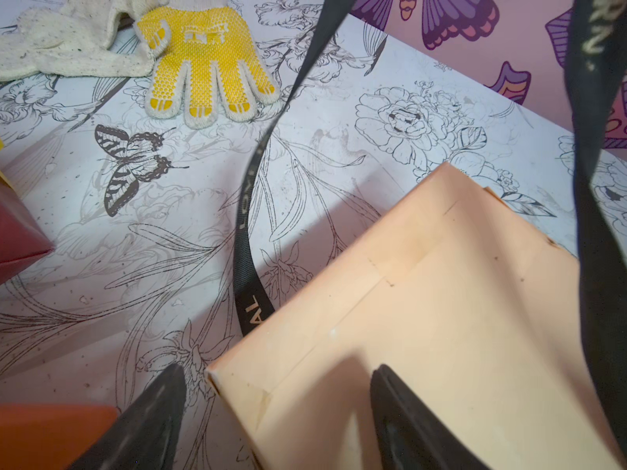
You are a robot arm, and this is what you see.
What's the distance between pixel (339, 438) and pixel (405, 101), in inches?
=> 12.0
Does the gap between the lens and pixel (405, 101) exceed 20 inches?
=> No
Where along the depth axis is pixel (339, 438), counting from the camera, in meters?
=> 0.088
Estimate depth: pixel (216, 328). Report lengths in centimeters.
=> 15.2
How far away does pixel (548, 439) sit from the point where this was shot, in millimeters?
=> 107
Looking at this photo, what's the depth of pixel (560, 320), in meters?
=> 0.125
